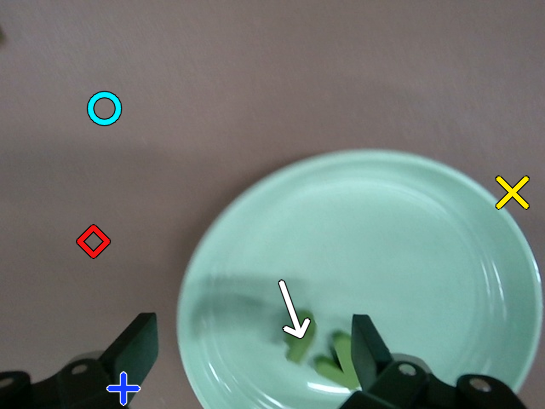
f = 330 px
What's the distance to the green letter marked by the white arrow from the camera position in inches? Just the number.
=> 7.6
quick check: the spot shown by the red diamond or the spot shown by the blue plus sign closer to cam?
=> spot shown by the blue plus sign
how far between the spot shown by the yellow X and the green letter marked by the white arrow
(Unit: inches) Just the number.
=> 5.9
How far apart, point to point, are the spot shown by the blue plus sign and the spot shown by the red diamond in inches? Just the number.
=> 4.2
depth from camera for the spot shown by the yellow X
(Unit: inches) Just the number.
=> 7.5
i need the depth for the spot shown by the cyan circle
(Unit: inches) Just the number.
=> 7.1
